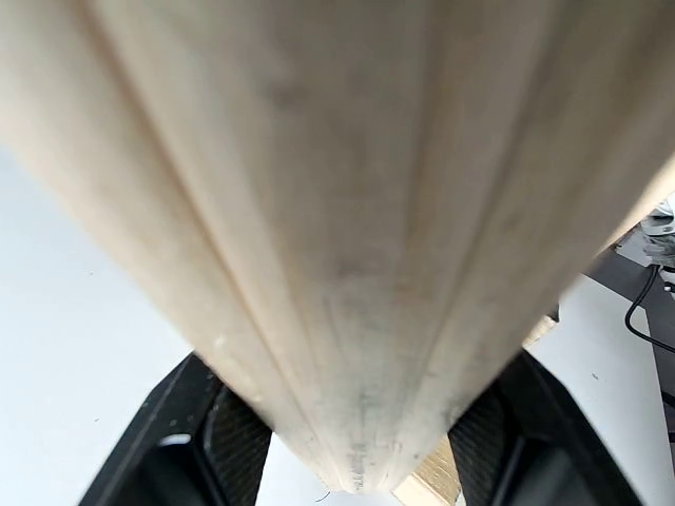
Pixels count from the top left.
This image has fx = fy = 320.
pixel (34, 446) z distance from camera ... 15.9 centimeters.
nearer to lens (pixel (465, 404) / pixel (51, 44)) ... Pixel (51, 44).
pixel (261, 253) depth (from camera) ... 3.9 centimeters.
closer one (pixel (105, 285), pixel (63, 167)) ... Pixel (63, 167).
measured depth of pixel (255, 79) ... 2.8 centimeters.
